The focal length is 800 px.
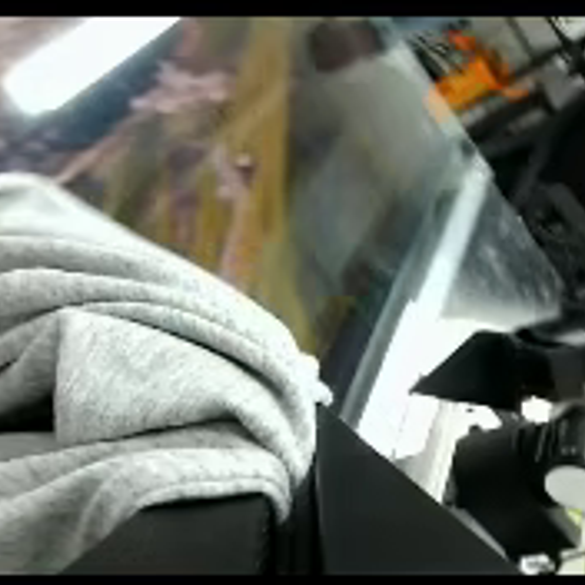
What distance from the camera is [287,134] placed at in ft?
2.698

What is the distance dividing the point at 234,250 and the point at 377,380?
0.205 m

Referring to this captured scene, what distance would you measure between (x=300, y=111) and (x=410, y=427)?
352mm

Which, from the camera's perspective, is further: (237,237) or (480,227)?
(480,227)

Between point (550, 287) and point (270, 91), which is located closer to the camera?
point (270, 91)

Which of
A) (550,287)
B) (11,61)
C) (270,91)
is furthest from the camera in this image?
(550,287)

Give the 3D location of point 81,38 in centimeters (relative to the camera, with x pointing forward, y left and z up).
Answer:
(65.4, 17.2, 20.7)

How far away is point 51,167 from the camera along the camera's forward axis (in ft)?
1.913

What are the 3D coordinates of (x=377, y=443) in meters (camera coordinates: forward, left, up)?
(0.755, -0.080, -0.144)

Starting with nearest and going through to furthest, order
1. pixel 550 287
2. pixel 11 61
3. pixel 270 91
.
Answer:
pixel 11 61, pixel 270 91, pixel 550 287

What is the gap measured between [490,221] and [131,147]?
629mm

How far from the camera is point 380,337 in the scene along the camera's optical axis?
0.827 metres

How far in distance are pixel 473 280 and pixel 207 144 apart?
1.467ft

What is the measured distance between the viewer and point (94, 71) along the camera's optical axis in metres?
0.651

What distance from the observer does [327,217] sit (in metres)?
0.826

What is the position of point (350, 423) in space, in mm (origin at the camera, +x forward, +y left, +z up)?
(742, -54, -122)

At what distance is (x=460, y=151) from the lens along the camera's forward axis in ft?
3.686

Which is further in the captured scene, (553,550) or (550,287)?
(550,287)

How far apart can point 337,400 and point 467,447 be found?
0.160 metres

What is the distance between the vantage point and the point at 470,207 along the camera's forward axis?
42.89 inches

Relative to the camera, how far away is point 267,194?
76.4 cm

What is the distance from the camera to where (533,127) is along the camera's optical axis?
5.891 feet

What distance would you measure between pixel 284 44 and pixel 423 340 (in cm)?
36.0
